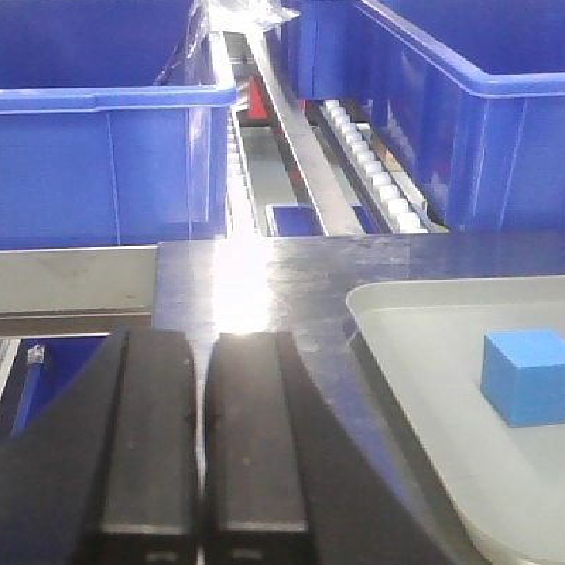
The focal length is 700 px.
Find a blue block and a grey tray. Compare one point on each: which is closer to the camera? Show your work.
Blue block: pixel (531, 380), depth ≈ 34.2 cm
Grey tray: pixel (551, 500), depth ≈ 30.5 cm
Depths: 30.5 < 34.2
Answer: grey tray
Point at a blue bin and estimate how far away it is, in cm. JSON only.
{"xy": [26, 120], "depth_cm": 58.0}
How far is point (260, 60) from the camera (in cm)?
119.5
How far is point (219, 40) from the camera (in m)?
0.725
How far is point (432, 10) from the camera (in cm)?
98.3
